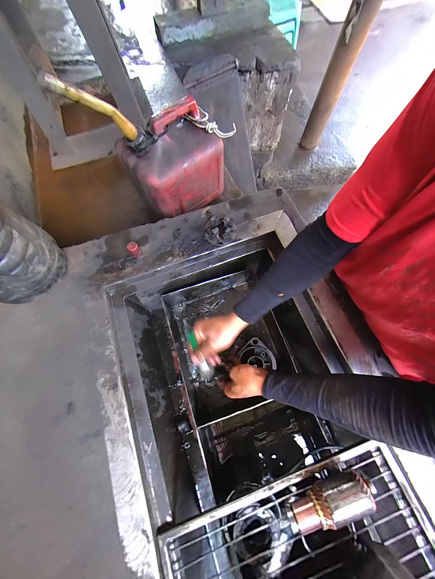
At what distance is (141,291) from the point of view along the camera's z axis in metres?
0.49

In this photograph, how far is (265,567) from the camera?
0.33m

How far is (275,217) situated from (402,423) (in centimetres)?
45.3

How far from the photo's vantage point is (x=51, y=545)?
1.039 feet

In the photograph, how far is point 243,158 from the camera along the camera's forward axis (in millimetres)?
1241

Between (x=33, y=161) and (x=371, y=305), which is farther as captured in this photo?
(x=33, y=161)

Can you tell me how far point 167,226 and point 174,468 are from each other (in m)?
0.55

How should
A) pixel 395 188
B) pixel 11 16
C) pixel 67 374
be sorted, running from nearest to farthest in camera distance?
1. pixel 395 188
2. pixel 67 374
3. pixel 11 16

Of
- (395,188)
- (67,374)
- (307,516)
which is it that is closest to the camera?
(395,188)

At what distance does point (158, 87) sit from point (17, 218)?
3.096 ft

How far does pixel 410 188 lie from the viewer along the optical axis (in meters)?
0.20

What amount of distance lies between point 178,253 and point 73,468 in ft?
1.49

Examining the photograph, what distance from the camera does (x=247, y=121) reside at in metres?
1.16

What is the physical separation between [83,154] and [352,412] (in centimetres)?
116.6

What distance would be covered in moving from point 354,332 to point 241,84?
1313mm

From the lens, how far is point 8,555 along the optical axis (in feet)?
1.01

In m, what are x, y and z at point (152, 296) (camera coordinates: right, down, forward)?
(-0.183, 0.021, 0.558)

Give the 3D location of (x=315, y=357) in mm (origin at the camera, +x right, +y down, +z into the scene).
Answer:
(226, 159, 461)

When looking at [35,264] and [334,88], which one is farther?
[334,88]

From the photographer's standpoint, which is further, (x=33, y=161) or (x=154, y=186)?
(x=33, y=161)

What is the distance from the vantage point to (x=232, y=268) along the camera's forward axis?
22.39 inches

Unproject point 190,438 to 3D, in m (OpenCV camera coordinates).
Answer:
(-0.073, 0.406, 0.541)

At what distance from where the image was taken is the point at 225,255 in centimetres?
51.2
